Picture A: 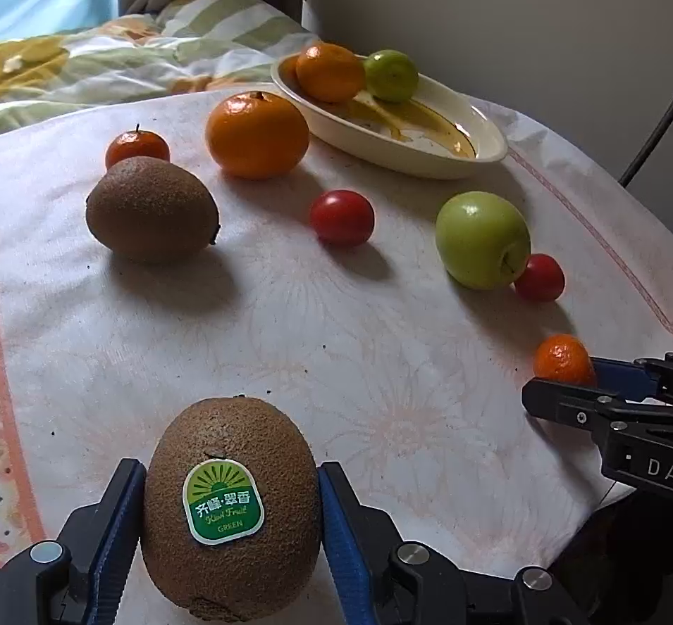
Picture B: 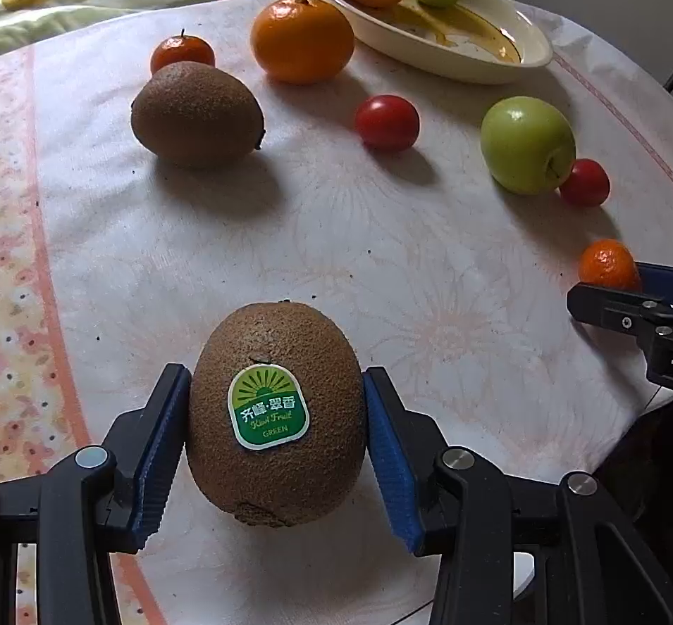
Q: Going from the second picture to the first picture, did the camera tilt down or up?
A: up
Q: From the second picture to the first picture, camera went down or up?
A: up
